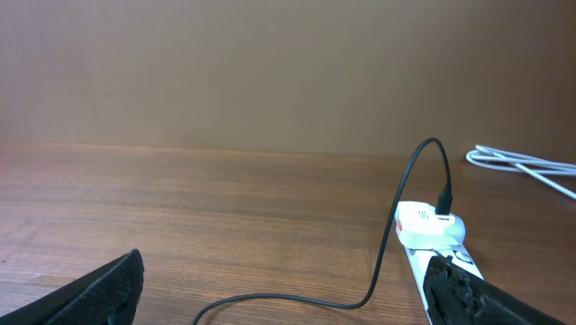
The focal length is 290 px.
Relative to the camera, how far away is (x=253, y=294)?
12.12 inches

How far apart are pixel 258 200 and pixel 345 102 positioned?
0.27m

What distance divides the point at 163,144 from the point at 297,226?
0.41m

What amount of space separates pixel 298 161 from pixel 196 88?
26.0cm

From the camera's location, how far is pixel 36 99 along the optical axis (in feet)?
2.12

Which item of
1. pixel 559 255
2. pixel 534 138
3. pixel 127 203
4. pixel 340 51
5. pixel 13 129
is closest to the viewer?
pixel 559 255

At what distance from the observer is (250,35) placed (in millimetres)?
547

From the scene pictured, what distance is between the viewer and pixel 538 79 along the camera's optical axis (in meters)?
0.54

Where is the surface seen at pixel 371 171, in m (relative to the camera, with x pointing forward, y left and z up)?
(0.565, -0.162, -0.018)

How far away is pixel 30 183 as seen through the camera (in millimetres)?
512

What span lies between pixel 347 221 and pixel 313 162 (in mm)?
195

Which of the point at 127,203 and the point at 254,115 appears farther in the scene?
the point at 254,115

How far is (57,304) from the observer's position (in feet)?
0.20

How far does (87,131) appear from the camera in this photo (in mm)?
668

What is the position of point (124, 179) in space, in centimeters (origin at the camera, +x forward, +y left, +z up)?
(53.1, 30.0, -3.1)

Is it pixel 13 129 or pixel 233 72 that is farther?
pixel 13 129

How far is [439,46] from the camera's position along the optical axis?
0.53 metres

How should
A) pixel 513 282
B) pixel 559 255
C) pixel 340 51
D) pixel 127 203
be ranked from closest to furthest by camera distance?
pixel 513 282
pixel 559 255
pixel 127 203
pixel 340 51

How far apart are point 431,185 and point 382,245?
0.21 metres

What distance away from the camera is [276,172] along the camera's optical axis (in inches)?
21.95

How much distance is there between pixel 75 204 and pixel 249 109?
348mm

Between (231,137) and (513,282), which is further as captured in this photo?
(231,137)

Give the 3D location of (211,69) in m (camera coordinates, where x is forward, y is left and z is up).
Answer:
(0.581, 0.153, 0.186)
